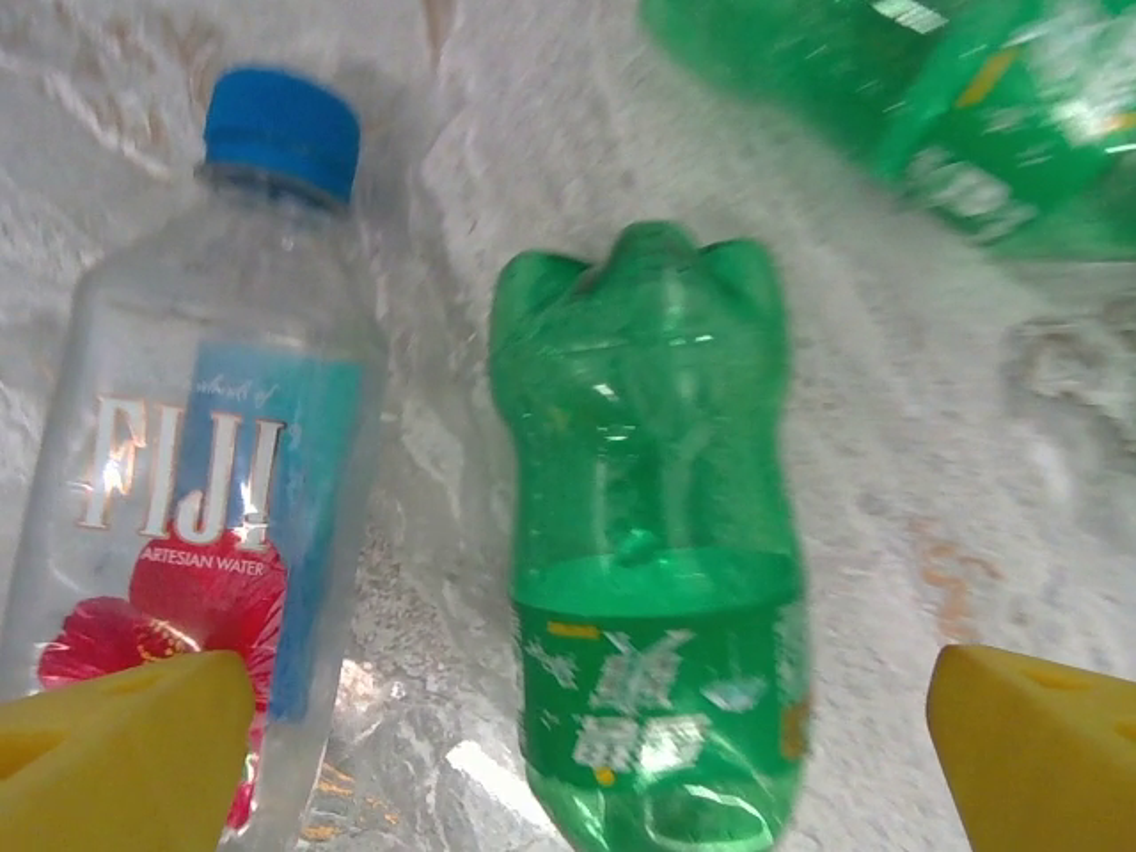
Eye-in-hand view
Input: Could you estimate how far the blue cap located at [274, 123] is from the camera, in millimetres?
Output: About 139 millimetres.
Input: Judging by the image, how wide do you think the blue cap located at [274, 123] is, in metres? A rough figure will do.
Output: About 0.02 metres.
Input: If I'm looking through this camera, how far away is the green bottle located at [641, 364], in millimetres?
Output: About 122 millimetres.
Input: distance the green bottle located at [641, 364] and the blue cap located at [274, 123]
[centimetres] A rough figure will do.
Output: About 9 centimetres.
